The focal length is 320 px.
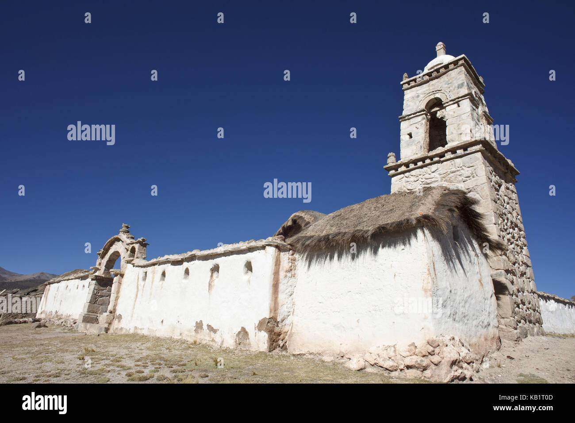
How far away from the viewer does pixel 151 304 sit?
1328cm

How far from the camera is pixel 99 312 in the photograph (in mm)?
16234

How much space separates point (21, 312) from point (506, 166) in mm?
32899

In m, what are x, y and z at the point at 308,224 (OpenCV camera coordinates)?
(0.75, 0.45, 11.42)

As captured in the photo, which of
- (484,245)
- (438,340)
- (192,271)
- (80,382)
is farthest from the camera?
(192,271)

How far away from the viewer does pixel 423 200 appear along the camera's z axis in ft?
27.0

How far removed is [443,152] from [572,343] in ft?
21.3

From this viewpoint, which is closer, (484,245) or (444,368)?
(444,368)

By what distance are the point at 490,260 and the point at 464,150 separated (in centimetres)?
355

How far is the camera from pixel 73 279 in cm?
2047

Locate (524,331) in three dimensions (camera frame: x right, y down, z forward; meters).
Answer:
(6.77, 3.42, 9.12)

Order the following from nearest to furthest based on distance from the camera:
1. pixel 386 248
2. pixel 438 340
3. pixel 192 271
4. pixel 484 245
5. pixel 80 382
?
pixel 80 382 < pixel 438 340 < pixel 386 248 < pixel 484 245 < pixel 192 271

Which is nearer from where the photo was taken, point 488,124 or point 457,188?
point 457,188

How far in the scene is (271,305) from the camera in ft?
29.1

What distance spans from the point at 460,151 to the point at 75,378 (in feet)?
37.9

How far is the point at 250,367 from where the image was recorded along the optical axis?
22.5 ft

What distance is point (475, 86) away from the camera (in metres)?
12.5

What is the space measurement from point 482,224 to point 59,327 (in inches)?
852

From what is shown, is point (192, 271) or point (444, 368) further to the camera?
point (192, 271)

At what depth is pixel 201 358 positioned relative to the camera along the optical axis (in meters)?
7.67

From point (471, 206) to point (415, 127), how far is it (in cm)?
449

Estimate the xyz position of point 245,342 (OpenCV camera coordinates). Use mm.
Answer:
(-1212, 3751, 9164)

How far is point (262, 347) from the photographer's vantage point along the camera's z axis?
28.6ft
